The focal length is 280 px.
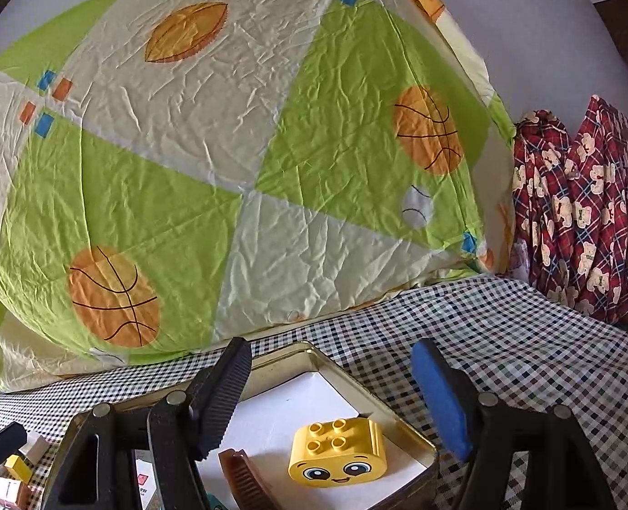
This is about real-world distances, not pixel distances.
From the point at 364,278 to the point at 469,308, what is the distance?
163 millimetres

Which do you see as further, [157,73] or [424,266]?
[424,266]

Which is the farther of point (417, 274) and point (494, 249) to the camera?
point (494, 249)

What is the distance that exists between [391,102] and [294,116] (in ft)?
0.535

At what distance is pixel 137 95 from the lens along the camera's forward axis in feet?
0.983

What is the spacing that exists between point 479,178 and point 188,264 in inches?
21.40

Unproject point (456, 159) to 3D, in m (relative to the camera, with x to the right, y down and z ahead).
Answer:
(0.244, -0.169, 0.422)

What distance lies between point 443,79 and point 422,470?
579mm

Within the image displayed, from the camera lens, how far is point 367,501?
4.81 inches

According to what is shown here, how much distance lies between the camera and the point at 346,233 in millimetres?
401

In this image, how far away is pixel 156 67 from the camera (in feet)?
0.986

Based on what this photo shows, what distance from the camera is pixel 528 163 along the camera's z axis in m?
0.458

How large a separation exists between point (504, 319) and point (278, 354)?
0.282 meters

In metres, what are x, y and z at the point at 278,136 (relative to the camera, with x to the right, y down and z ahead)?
(-0.051, -0.164, 0.361)

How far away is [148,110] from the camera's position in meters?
0.309

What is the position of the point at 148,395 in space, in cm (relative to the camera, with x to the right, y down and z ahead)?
(-17.1, 13.8, 22.1)

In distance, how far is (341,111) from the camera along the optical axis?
377 mm

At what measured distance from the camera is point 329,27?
353mm

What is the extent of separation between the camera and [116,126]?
0.298 m

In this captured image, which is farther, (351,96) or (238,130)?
(351,96)

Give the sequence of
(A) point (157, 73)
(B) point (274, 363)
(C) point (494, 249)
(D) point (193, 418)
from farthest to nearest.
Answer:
(C) point (494, 249)
(A) point (157, 73)
(B) point (274, 363)
(D) point (193, 418)

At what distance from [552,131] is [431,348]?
75.3 cm

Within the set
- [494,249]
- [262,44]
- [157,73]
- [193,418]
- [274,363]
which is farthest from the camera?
[494,249]
